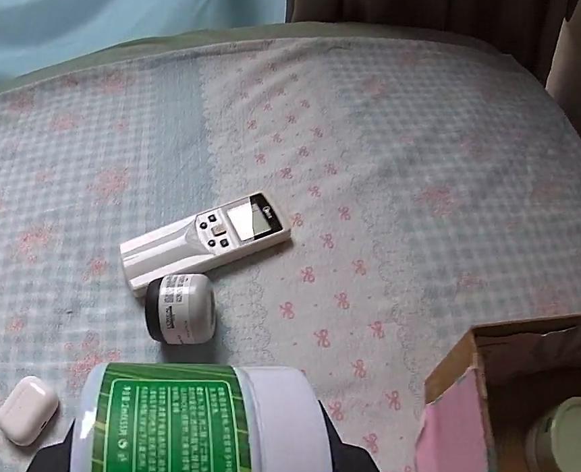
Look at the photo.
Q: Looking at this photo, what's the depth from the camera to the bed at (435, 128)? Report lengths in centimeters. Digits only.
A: 49.4
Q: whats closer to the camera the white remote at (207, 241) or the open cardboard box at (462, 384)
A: open cardboard box
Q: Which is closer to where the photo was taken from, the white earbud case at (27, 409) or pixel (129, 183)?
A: white earbud case at (27, 409)
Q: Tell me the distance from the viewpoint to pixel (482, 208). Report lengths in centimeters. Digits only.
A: 41.9
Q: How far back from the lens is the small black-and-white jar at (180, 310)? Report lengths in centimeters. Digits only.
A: 29.1
